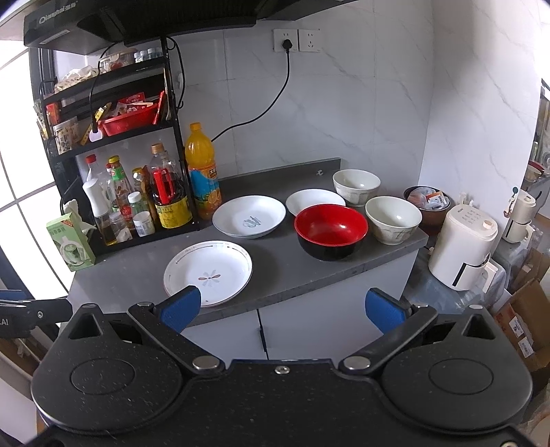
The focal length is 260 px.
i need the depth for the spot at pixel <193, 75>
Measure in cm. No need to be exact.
It's about 66 cm away.
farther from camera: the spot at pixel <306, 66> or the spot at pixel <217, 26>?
The spot at pixel <306, 66> is the more distant one.
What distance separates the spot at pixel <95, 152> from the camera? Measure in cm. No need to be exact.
The camera is 64 cm from the spot at pixel <95, 152>.
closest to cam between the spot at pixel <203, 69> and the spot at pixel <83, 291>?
The spot at pixel <83, 291>, I think.
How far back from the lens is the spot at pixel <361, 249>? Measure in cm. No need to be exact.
62 cm from the camera.
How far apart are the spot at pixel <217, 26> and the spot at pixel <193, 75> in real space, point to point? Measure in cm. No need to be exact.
Roughly 18 cm.
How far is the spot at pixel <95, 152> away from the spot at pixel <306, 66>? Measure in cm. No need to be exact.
Roughly 78 cm.
